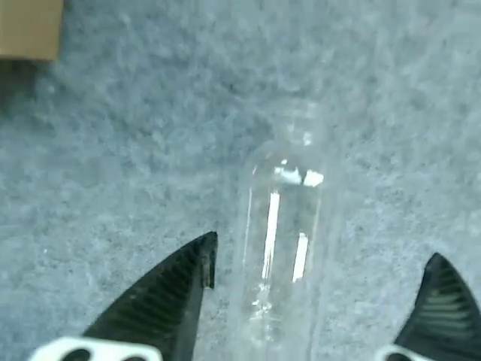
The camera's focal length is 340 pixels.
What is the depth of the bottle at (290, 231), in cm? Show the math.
True size ~ 4.8 cm
Edges: (238, 227), (338, 236)
Size in the image = sqrt((338 - 238)**2 + (236 - 227)**2) = 100 px
Distance from the camera = focal length * true size / size in the image = 340 * 4.8 / 100 = 16.3 cm
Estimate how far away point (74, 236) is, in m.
0.151
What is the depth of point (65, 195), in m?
0.145
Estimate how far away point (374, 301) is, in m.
0.172
